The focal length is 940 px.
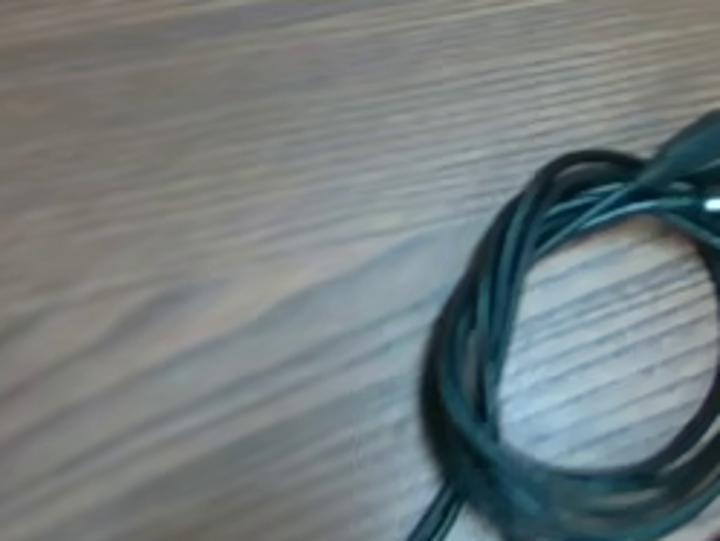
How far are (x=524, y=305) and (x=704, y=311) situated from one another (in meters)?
0.063

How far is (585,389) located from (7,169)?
200mm

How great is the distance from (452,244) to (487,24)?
3.28 inches

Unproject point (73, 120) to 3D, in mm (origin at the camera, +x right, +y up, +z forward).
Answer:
(-91, 48, 334)

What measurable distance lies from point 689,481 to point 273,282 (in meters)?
0.150

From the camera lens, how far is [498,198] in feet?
1.062

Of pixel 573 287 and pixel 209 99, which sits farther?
pixel 209 99

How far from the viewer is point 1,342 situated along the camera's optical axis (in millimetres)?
315

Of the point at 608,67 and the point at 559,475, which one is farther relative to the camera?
the point at 608,67

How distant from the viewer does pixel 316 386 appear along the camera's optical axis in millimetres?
309

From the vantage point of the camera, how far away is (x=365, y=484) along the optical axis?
30.0cm

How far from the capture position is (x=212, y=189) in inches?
12.86

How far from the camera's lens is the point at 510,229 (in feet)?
0.977

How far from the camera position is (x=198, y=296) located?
0.317m

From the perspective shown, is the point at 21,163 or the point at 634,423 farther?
the point at 21,163

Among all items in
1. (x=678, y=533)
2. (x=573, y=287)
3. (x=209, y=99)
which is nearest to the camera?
(x=678, y=533)

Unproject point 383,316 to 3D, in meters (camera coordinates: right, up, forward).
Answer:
(0.009, -0.015, 0.314)

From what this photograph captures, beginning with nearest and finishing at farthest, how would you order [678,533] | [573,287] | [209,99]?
[678,533], [573,287], [209,99]

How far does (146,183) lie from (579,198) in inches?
5.59

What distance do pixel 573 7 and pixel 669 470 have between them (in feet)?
0.559

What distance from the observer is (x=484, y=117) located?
0.332 meters

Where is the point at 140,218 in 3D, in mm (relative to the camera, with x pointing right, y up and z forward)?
(-69, 16, 325)

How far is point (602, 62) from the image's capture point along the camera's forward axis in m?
0.336
